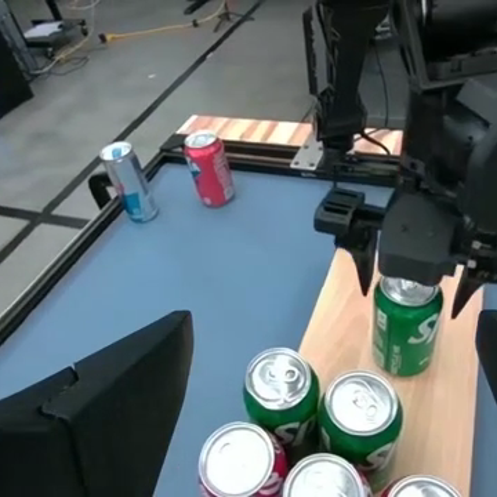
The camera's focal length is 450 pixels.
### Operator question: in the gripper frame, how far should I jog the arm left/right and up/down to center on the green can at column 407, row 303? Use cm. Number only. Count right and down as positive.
(9.2, 12.6)

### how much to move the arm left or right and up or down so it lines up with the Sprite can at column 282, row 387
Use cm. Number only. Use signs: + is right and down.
(-2.0, 16.5)

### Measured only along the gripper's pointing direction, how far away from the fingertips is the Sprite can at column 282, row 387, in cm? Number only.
20.0

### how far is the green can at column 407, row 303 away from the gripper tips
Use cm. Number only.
31.2

